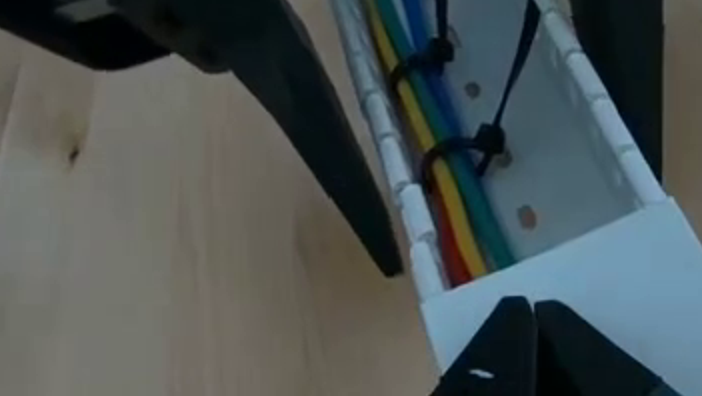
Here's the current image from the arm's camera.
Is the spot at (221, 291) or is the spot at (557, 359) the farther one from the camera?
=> spot at (221, 291)
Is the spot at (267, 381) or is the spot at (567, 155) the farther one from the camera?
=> spot at (267, 381)
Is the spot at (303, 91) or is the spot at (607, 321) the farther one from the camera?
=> spot at (303, 91)
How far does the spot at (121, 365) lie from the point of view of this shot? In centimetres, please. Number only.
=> 22.3
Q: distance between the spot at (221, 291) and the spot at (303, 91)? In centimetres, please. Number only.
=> 9.6
